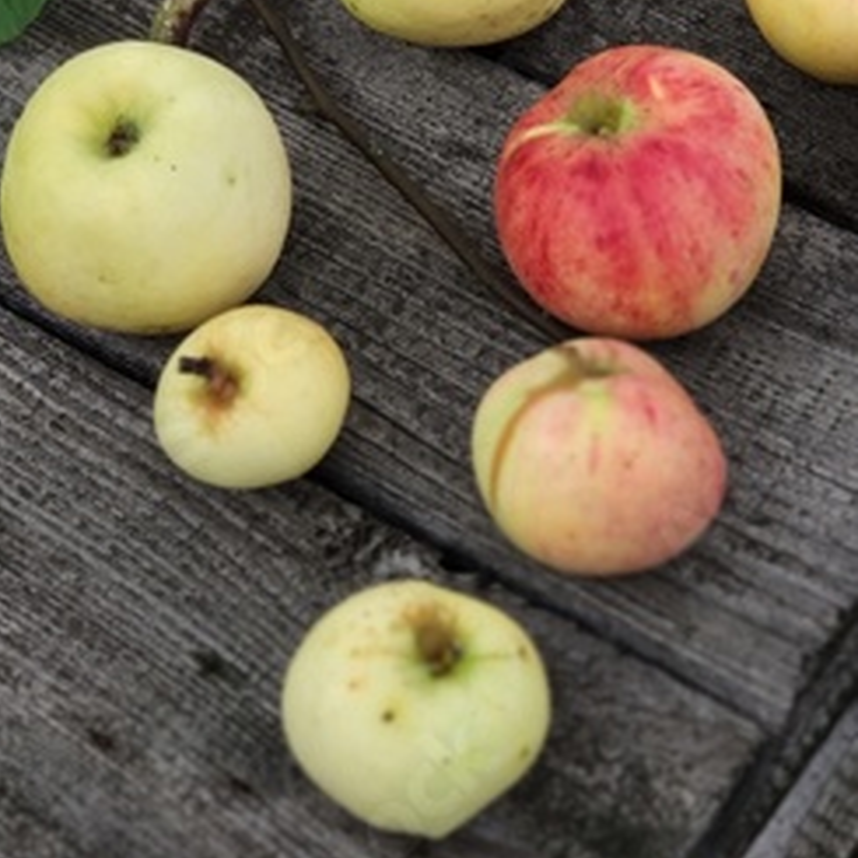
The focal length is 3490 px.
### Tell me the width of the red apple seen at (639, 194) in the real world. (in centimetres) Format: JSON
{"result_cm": 6.6}

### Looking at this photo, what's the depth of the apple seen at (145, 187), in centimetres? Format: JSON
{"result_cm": 75.9}

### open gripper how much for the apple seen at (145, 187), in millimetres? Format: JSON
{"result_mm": 66}

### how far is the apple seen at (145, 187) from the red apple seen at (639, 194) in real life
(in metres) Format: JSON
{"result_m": 0.107}

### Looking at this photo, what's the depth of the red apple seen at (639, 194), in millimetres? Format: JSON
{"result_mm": 754}

